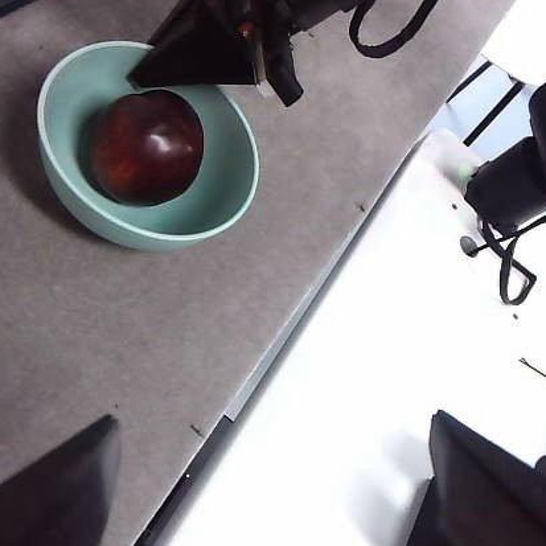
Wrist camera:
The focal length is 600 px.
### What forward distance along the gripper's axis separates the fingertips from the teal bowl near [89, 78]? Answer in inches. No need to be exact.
The teal bowl near [89, 78] is 10 in ahead.

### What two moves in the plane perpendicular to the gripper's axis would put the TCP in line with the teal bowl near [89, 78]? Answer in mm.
Go 105 mm left and 61 mm up.

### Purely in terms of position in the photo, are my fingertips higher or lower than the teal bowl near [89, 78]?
In the photo, the fingertips appear lower than the teal bowl near [89, 78].

